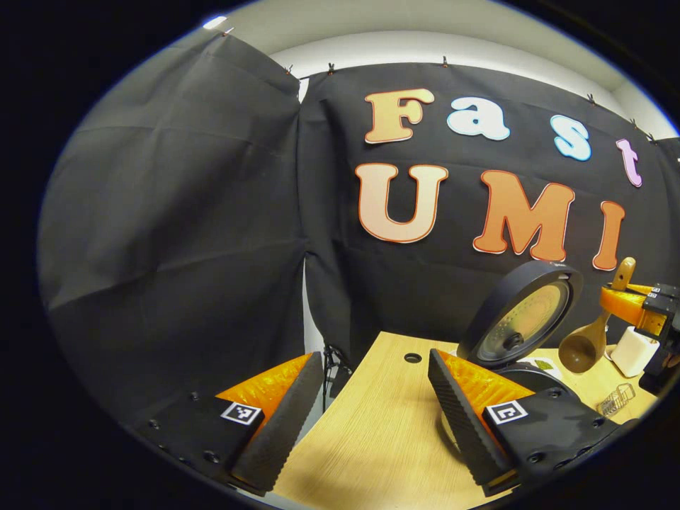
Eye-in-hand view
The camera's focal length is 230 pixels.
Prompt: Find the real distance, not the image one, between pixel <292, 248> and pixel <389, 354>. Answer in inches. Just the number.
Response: 23.1

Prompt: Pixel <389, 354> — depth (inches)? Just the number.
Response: 26.0

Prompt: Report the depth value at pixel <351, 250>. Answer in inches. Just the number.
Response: 36.7

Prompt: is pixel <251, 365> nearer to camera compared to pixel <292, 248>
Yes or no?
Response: Yes.

